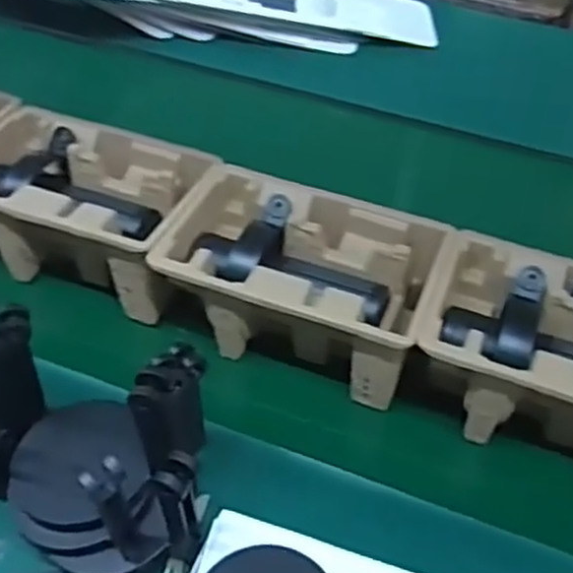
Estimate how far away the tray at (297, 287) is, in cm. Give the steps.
Opposite edges: (147, 255), (413, 344)
Physical span ≈ 24.7 cm
Span in the image = sqrt((413 - 147)^2 + (344 - 255)^2) = 280 px
Focal length ≈ 730 px
Distance = focal length * physical span / span in the image = 730 * 24.7 / 280 = 64.4 cm
